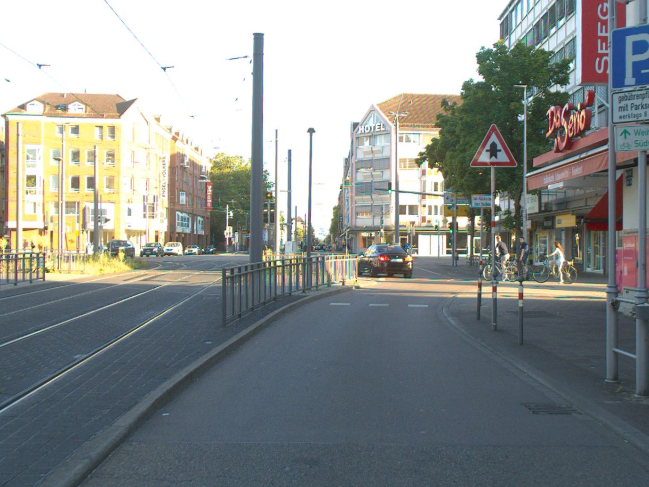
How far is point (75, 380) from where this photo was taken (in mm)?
7993

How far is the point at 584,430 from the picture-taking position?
635 centimetres

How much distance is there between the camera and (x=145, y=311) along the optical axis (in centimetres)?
1612

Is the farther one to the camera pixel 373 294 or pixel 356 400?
pixel 373 294

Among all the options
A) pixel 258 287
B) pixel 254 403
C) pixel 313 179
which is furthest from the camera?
pixel 313 179

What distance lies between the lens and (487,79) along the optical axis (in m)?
37.0

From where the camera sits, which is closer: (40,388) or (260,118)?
(40,388)

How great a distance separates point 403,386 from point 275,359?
95.5 inches

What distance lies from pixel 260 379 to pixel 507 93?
99.8 feet

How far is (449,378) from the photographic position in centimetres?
885

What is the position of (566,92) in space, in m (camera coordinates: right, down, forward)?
(14.50, -8.65, 44.96)

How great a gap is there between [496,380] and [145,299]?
1258 centimetres

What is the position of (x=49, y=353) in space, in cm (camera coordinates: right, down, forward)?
(-356, 136, 1000)

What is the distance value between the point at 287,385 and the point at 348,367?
140cm

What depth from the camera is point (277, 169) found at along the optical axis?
35.9 metres

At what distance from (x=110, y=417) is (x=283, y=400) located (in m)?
1.84

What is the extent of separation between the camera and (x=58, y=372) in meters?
8.71

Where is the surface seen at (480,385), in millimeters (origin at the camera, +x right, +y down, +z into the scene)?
(1728, 1501, 8359)

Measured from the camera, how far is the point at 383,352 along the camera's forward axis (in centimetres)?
1099

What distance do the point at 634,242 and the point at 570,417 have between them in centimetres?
962

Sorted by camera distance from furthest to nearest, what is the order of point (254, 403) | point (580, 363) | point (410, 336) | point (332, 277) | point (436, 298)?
point (332, 277), point (436, 298), point (410, 336), point (580, 363), point (254, 403)

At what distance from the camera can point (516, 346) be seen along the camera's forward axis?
11.3 metres

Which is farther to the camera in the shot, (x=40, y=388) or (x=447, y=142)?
(x=447, y=142)
